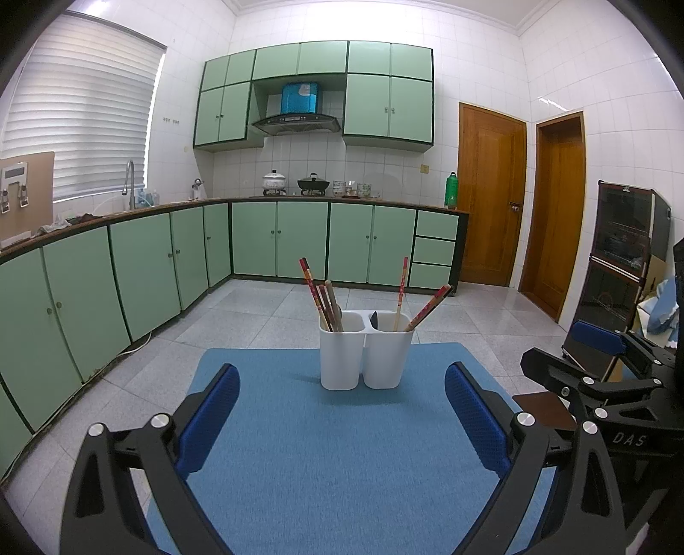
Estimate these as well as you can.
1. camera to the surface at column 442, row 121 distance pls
The surface at column 442, row 121 sits 2.155 metres from the camera.
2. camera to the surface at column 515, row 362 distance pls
The surface at column 515, row 362 sits 1.307 metres from the camera.
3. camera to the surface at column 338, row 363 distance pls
The surface at column 338, row 363 sits 0.403 metres from the camera.
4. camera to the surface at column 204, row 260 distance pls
The surface at column 204, row 260 sits 1.872 metres from the camera.
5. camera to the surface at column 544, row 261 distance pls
The surface at column 544, row 261 sits 2.211 metres from the camera.
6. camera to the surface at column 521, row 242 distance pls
The surface at column 521, row 242 sits 2.474 metres from the camera.
